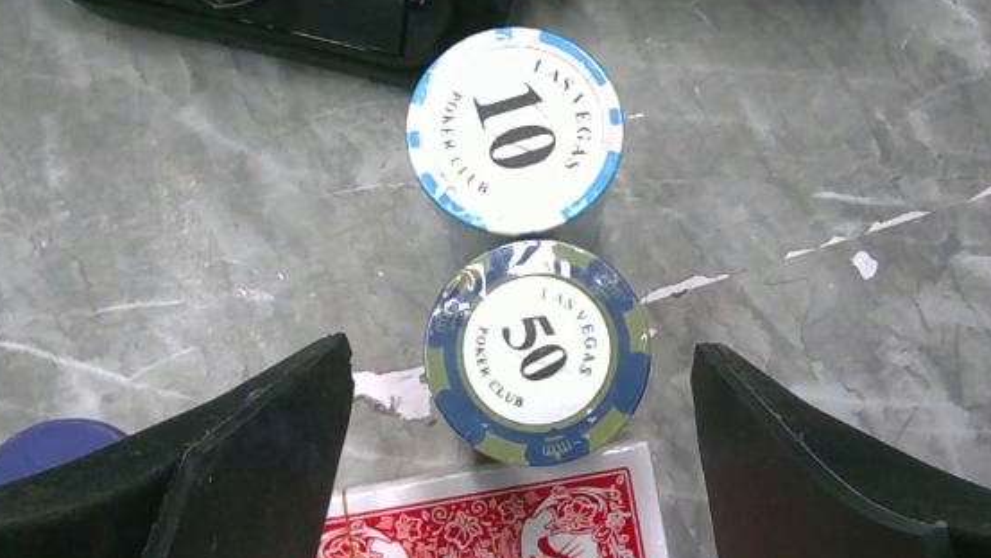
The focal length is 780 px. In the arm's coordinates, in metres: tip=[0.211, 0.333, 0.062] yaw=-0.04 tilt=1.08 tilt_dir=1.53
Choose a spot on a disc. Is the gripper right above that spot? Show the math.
Disc: pixel (536, 347)
Where the gripper would land: (518, 361)
Gap right in the image ≈ 0.004 m
Gap up in the image ≈ 0.001 m
Image right, in the arm's axes = (cos(yaw), sin(yaw)) = (cos(-0.04), sin(-0.04)) = (0.999, -0.040)
Image up, in the arm's axes = (-sin(yaw), cos(yaw)) = (0.040, 0.999)
Move = gap right × image right + gap up × image up = 0.004 × (0.999, -0.040) + 0.001 × (0.040, 0.999) = (0.004, 0.001) m
New position = tip + move = (0.211, 0.333) + (0.004, 0.001) = (0.215, 0.334) m
Distance to move = √(0.004² + 0.001²) = 0.004 m
Lined up (within 0.02 m)? 0.004 < 0.02, so yes
